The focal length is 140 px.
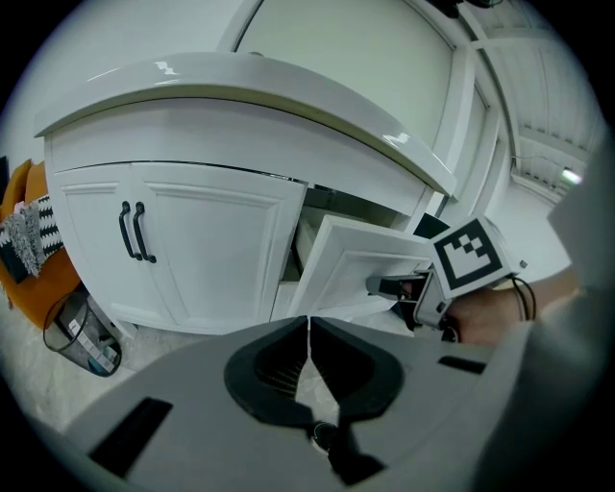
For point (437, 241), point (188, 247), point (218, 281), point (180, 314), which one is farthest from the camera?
point (180, 314)

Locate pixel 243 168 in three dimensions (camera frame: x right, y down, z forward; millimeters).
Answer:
(-94, -116, 190)

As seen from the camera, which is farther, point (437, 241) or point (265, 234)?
point (265, 234)

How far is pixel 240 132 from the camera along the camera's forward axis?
15.6 centimetres

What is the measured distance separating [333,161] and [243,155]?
0.138 m

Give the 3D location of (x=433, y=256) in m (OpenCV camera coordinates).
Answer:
(0.128, 0.010, 0.120)

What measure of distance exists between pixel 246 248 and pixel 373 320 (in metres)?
0.931

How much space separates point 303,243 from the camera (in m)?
0.282

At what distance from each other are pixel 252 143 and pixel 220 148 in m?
0.045

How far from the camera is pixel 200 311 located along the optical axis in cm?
32.1

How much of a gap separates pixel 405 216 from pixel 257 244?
375 millimetres

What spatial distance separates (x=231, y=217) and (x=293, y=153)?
0.463 feet

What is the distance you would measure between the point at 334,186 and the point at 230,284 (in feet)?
0.972

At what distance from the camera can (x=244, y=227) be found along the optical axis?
236 millimetres

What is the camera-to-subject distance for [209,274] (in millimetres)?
268

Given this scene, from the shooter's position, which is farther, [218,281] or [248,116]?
[218,281]

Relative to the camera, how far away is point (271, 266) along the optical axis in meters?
0.298

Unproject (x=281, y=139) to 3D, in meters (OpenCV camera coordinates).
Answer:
(-0.037, -0.151, 0.176)

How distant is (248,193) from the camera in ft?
0.680

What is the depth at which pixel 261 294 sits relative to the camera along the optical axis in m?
0.339

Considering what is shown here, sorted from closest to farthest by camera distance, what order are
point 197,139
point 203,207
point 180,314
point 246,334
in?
point 246,334 → point 197,139 → point 203,207 → point 180,314

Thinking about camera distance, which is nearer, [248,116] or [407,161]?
[248,116]

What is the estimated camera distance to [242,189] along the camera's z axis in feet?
0.662
